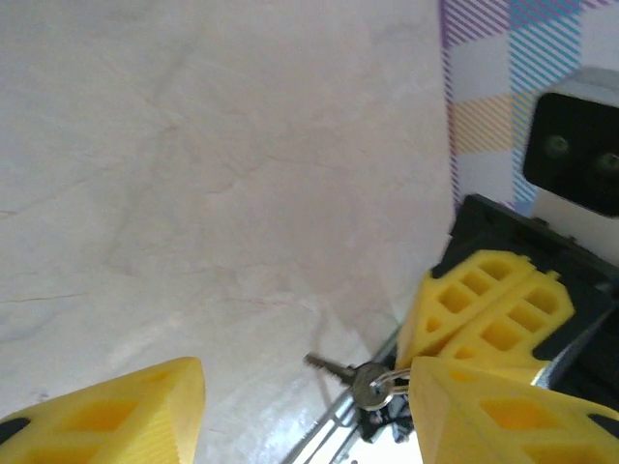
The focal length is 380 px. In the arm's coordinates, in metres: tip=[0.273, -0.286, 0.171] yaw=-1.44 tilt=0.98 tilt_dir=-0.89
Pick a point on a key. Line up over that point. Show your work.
Key: at (370, 396)
Spot straight below the gripper: (63, 305)
Error right in the picture ≈ 0.047 m
Error up in the picture ≈ -0.023 m
Picture right, in the arm's axes = (cos(yaw), sin(yaw)) = (cos(-1.44), sin(-1.44)) = (0.130, -0.991)
Picture up, in the arm's axes = (-sin(yaw), cos(yaw)) = (0.991, 0.130)
Move = error right * picture right + error up * picture up = 0.047 * (0.130, -0.991) + (-0.023) * (0.991, 0.130) = (-0.017, -0.050) m
Goal = tip + move = (0.273, -0.286) + (-0.017, -0.050) = (0.256, -0.336) m
Length of the move = sqrt((-0.017)^2 + (-0.050)^2) = 0.053 m
Lined up before the move (within 0.02 m)? 0.053 >= 0.02, so no
